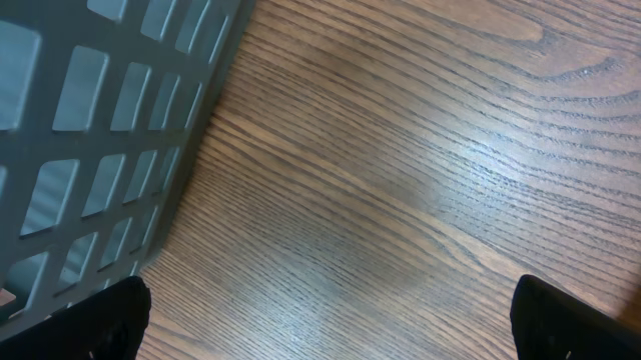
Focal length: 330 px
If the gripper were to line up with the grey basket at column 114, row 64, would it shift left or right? Left.
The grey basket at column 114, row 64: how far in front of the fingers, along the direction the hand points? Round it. Around 6 cm.
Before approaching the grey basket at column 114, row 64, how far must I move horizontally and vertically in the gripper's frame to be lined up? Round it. 8 cm to the left; 6 cm up.
